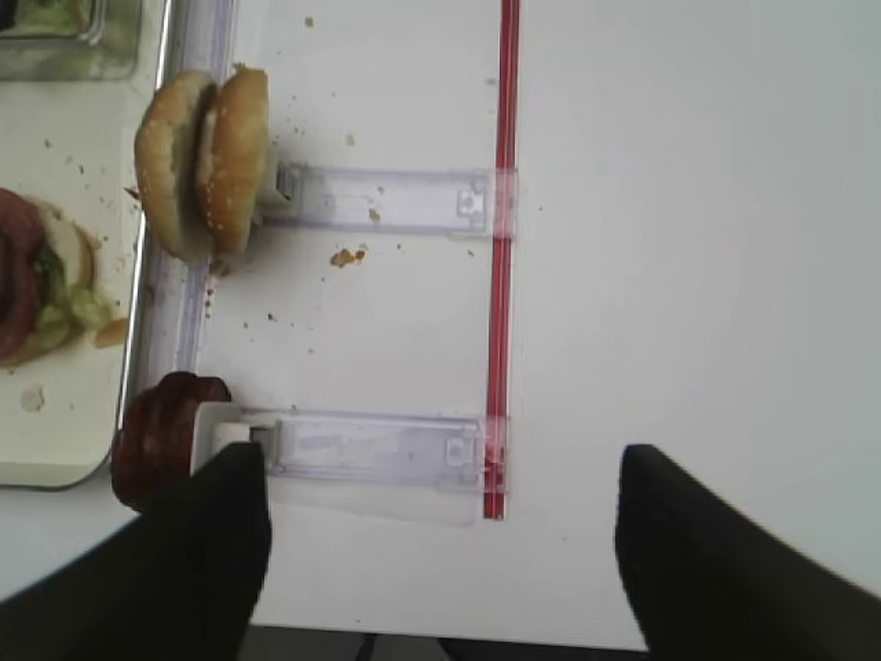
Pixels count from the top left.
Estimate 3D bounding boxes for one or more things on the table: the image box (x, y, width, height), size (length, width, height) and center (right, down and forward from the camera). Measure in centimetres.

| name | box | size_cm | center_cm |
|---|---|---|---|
| clear plastic holder | [262, 164, 254, 74] | [13.2, 3.5, 2.2] | [-2.7, -7.2, 35.1] |

